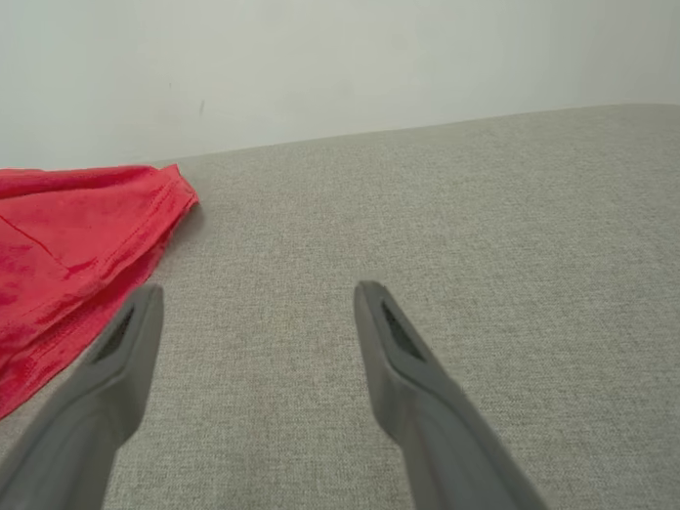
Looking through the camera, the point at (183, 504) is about 16.3 centimeters away.
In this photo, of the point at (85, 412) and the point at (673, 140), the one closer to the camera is the point at (85, 412).
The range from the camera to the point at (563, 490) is 16.3 centimeters.
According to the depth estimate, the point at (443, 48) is 58.5 centimeters from the camera.
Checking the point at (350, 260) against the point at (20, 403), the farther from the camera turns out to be the point at (350, 260).
